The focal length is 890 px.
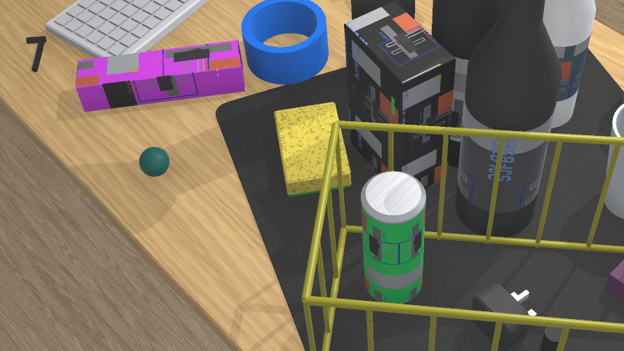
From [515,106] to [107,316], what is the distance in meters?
1.080

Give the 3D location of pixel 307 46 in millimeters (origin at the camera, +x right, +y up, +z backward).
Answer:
(-5, 140, -963)

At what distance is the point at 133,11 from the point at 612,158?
0.609 m

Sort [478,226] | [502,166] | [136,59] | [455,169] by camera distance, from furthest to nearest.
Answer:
[136,59]
[455,169]
[478,226]
[502,166]

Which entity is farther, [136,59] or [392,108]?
[136,59]

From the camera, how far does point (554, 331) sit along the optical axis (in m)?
0.746

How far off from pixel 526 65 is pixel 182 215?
15.06 inches

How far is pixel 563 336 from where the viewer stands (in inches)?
24.41

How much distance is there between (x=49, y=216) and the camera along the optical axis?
1749 mm

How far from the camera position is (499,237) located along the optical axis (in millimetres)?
836

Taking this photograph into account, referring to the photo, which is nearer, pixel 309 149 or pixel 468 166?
pixel 468 166

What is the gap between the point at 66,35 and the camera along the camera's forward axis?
1.060 meters

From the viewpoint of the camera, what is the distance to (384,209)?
2.324ft

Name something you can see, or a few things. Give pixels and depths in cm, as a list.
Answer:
- plug (503, 304): 74.8 cm
- can (393, 236): 71.9 cm
- hex key (38, 50): 105.6 cm

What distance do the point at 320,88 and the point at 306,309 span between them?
1.301 ft

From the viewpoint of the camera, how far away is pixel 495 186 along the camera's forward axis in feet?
2.535

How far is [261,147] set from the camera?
93.8 cm

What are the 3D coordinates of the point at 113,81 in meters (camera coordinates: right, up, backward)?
(-0.217, 0.102, -0.966)
